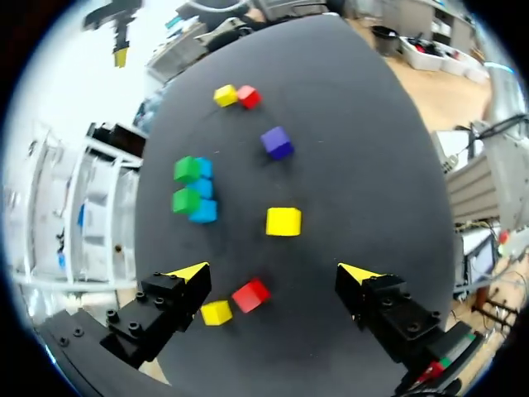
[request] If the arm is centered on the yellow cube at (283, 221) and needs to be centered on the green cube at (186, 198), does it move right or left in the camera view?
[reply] left
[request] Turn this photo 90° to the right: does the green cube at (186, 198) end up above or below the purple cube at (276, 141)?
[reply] above
